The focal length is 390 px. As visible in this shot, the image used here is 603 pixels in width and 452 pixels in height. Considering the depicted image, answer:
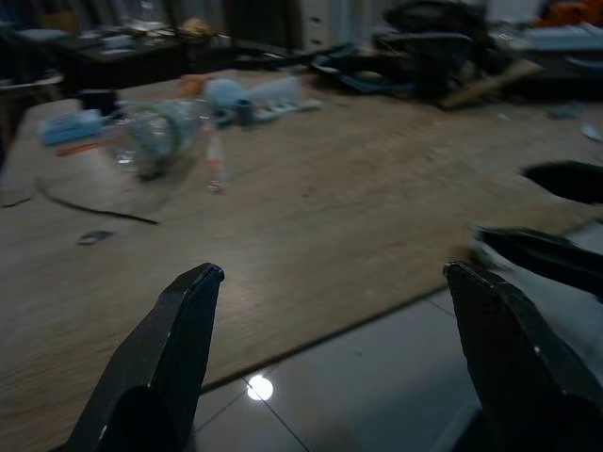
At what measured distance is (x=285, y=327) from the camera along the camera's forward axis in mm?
262

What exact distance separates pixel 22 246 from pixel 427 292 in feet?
1.16

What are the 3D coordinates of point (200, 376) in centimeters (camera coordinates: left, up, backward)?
(2.4, -3.5, -8.7)

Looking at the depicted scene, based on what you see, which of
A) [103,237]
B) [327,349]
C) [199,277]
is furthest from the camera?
[103,237]

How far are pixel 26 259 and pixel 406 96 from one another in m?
0.56

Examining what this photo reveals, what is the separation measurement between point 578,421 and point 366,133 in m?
0.48

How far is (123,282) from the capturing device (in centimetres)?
30.4

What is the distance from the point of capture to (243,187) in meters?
0.41

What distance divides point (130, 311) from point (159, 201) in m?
0.15

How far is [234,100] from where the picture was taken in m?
0.58

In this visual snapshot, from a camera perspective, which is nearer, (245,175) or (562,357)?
(562,357)

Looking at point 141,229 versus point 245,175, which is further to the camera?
point 245,175

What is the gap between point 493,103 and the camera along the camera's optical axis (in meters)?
0.60

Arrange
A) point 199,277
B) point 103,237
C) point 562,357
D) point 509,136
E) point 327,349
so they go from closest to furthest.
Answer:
point 562,357, point 199,277, point 327,349, point 103,237, point 509,136

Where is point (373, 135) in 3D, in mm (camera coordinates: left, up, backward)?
(-92, 119, -514)

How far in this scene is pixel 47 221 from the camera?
1.225 ft

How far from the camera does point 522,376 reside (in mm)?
72

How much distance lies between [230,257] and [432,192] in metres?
0.22

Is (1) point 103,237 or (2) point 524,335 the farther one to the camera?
(1) point 103,237

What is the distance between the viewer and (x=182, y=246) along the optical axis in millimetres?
337

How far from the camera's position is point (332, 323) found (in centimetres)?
26.4

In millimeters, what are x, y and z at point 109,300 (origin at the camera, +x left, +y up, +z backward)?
(148, -58, -288)

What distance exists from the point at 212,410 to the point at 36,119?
1.993ft
